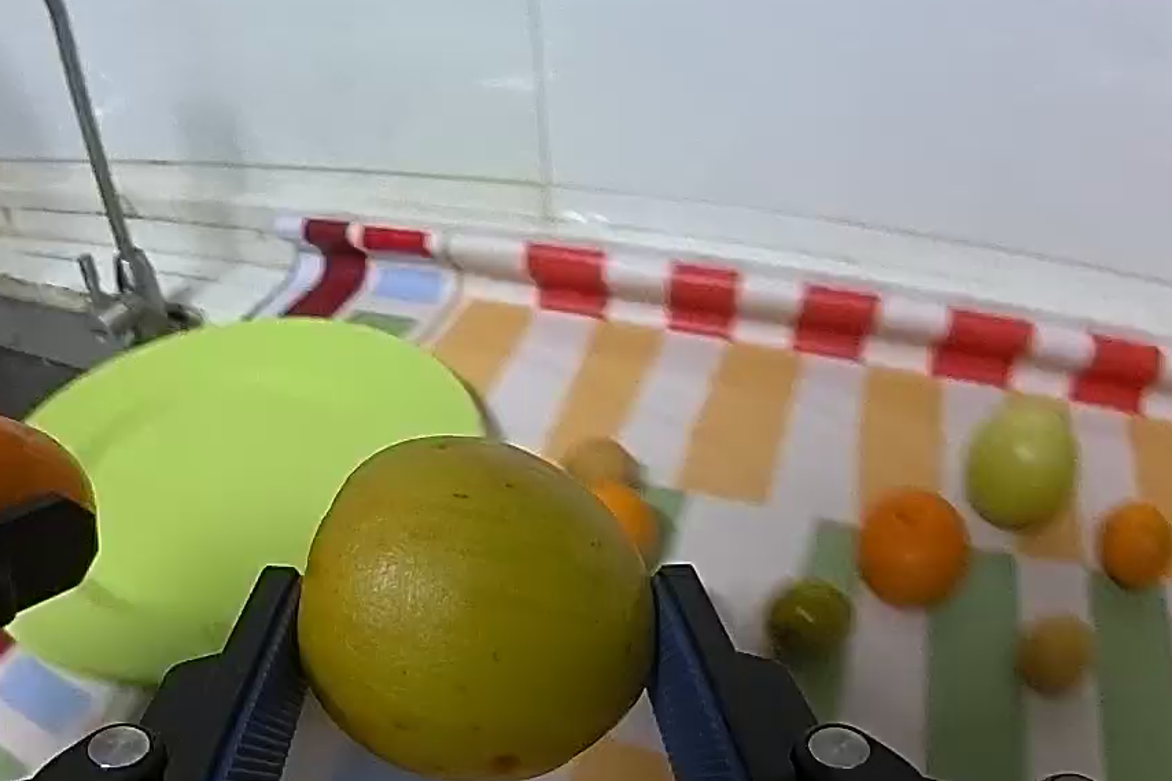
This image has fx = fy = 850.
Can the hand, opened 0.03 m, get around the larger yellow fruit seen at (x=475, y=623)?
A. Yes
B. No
B
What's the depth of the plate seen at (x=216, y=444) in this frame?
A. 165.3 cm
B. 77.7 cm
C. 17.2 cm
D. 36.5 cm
D
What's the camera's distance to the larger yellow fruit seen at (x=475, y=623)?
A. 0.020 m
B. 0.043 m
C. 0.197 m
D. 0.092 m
D
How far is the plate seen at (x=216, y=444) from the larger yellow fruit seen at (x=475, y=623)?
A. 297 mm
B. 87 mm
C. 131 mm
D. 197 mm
A
